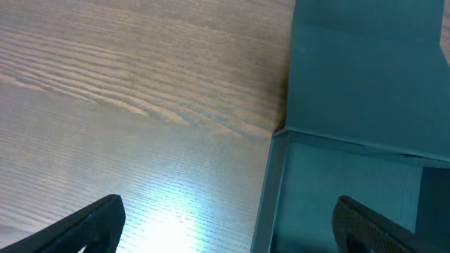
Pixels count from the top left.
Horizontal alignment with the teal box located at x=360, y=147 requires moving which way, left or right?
right
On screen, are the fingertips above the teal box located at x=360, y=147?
no
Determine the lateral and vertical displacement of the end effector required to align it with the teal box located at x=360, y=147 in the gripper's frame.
right: 5.6 in, down: 2.1 in
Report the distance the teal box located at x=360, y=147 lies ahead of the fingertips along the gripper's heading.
5.3 in
